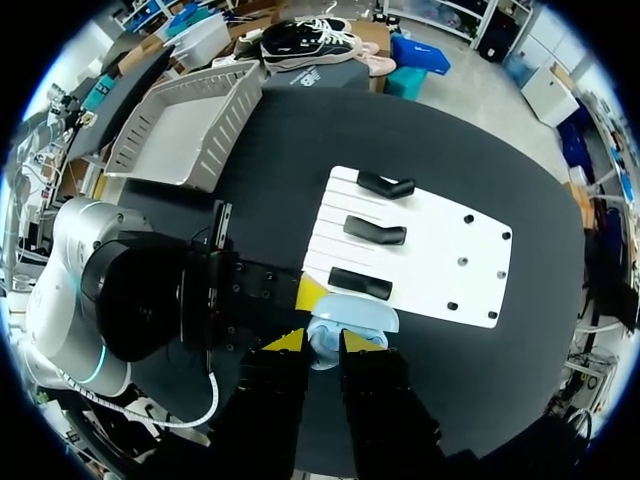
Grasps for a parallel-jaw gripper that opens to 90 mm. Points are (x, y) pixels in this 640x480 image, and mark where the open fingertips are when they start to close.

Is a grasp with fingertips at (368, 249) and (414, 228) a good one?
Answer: No

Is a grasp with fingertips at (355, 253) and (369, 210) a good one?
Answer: Yes

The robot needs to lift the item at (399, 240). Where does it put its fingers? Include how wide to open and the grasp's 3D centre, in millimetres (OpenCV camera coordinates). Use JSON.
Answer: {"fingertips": [[367, 251], [375, 217]], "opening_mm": 42, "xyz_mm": [56, -20, 245]}

